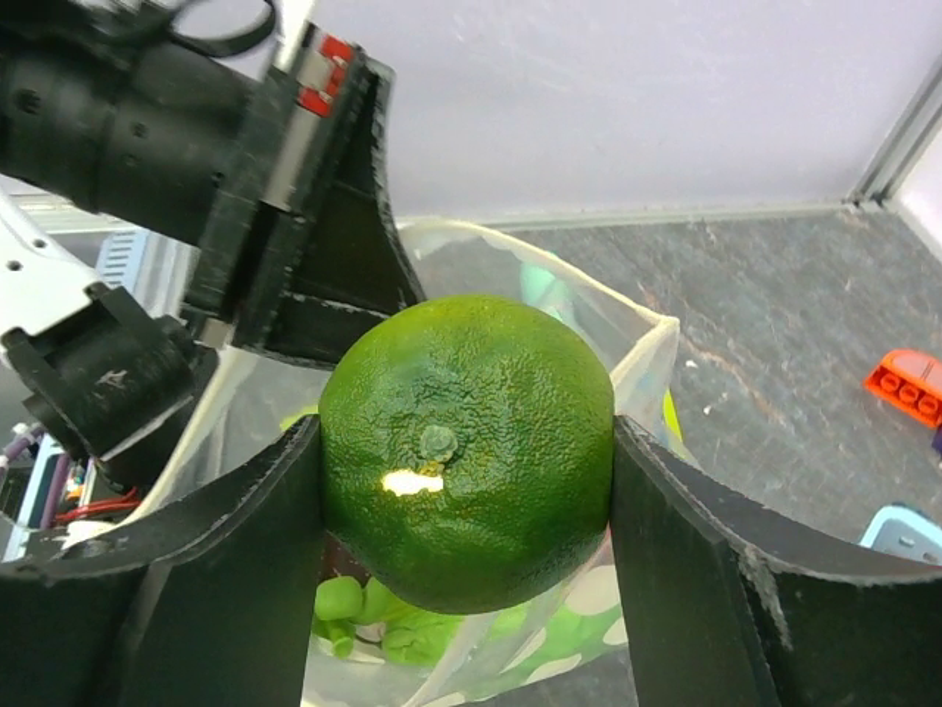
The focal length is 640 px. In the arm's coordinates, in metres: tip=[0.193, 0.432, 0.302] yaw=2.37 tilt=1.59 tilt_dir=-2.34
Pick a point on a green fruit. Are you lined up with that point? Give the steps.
Green fruit: pixel (468, 394)
Spot straight below the gripper: (469, 427)
Gap right in the image ≈ -0.002 m
Gap up in the image ≈ -0.008 m, after correcting for the viewing angle (in raw pixels, the point is above the landing spot)
Image right, in the arm's axes = (cos(yaw), sin(yaw)) = (cos(2.37), sin(2.37)) = (-0.717, 0.697)
Image up, in the arm's axes = (-sin(yaw), cos(yaw)) = (-0.697, -0.717)
Move = gap right × image right + gap up × image up = -0.002 × (-0.717, 0.697) + (-0.008) × (-0.697, -0.717) = (0.007, 0.004) m
Target = tip + move = (0.193, 0.432) + (0.007, 0.004) = (0.200, 0.436) m
Distance to move = √(0.007² + 0.004²) = 0.008 m
Lined up (within 0.02 m)? 0.008 < 0.02, so yes
